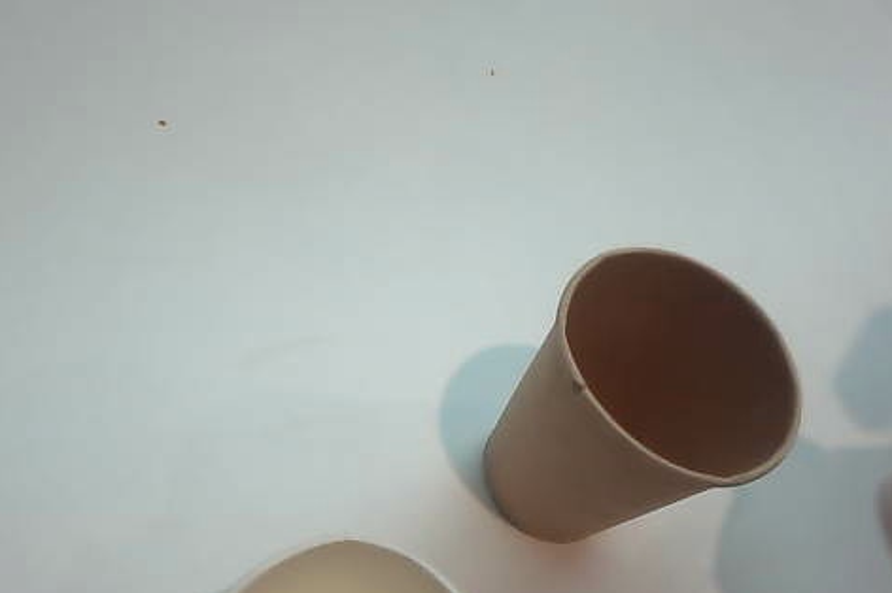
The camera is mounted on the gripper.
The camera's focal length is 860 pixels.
The physical width of the cup at pixel (656, 395) comes out to 0.09m.
Seen from the camera, the cup at pixel (656, 395) lies at a depth of 0.30m.
